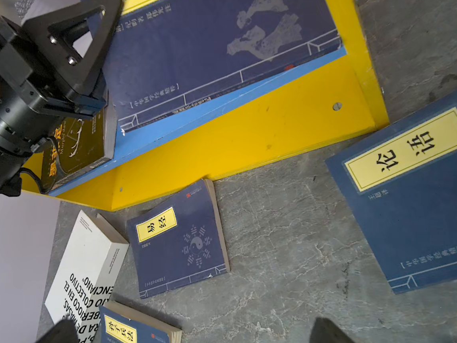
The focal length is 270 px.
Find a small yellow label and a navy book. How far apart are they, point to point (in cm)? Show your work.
Small yellow label: at (444, 134), depth ~ 23.1 cm
Navy book: at (455, 184), depth ~ 22.5 cm
Difference across the image ~ 4.0 cm
Depth difference = 23.1 - 22.5 = 0.6 cm
Total distance = sqrt(difference across the image**2 + depth difference**2) = sqrt(4.0**2 + 0.6**2) = 4.0 cm
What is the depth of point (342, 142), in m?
0.307
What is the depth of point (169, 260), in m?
0.428
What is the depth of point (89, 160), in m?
0.372
